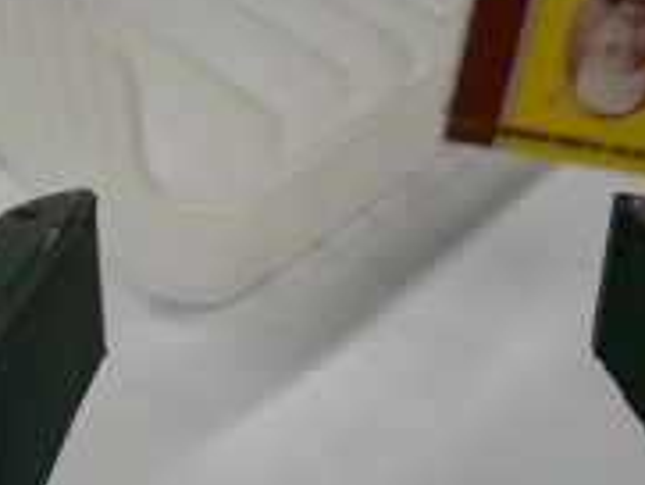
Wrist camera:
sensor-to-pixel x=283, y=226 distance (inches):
8.5
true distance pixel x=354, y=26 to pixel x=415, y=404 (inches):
4.5
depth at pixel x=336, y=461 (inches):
7.8
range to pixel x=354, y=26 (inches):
9.3
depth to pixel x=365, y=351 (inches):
8.8
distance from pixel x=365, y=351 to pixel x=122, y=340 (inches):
2.7
